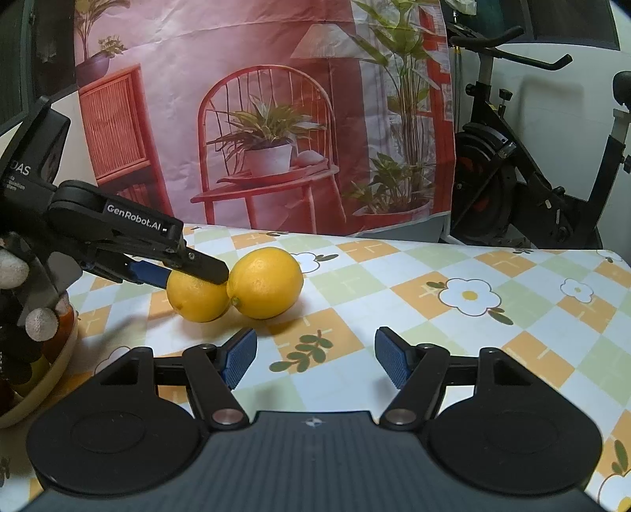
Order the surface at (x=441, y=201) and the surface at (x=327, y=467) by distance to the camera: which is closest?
surface at (x=327, y=467)
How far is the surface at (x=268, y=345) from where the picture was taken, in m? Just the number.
0.210
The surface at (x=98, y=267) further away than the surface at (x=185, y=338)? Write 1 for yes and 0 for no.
0
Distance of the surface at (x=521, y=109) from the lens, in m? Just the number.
0.949
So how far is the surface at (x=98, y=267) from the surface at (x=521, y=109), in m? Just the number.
1.511
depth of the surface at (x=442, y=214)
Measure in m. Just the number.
1.143
